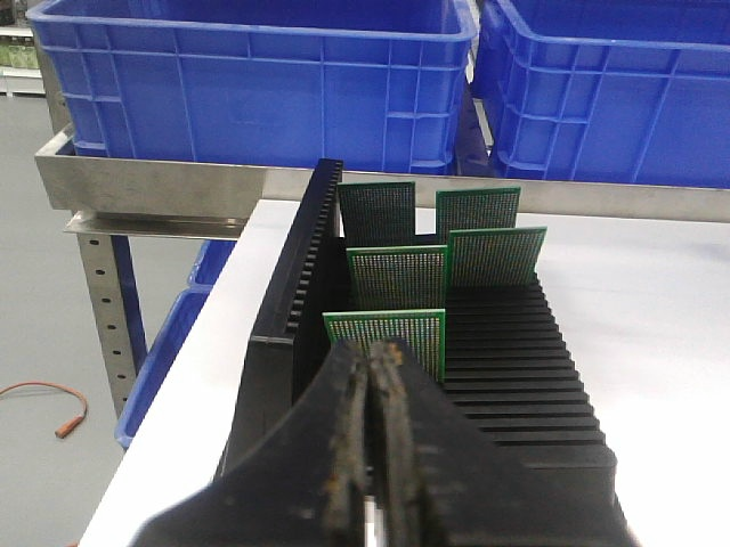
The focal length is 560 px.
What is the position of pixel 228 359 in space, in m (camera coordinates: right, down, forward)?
(-0.093, 0.074, 0.381)

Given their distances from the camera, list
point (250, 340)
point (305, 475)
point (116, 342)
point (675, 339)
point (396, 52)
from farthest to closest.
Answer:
1. point (116, 342)
2. point (396, 52)
3. point (675, 339)
4. point (250, 340)
5. point (305, 475)

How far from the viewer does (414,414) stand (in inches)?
3.23

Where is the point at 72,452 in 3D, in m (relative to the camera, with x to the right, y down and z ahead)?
(-0.582, 0.402, 1.126)

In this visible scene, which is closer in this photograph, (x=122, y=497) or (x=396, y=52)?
(x=122, y=497)

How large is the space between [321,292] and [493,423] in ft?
0.396

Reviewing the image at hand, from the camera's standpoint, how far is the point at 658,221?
59.2 centimetres

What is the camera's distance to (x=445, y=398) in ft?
0.281

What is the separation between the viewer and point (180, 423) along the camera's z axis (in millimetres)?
333

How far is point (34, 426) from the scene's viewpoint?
1.179 meters

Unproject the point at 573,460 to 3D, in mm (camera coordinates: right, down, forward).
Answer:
(100, 102, 273)

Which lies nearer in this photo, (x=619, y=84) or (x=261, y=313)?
(x=261, y=313)

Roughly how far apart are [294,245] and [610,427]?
0.219m

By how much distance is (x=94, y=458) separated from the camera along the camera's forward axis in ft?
3.665

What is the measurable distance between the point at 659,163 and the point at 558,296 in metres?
0.226

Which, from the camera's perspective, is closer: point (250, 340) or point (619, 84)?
point (250, 340)

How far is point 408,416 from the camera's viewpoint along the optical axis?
3.21 inches

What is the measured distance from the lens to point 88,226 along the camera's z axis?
0.633 m

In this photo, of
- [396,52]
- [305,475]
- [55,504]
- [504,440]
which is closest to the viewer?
[305,475]

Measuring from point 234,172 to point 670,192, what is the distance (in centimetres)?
45.2

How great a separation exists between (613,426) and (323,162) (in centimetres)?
27.7

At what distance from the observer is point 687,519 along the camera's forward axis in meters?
0.287

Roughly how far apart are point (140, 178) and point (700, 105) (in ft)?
1.843
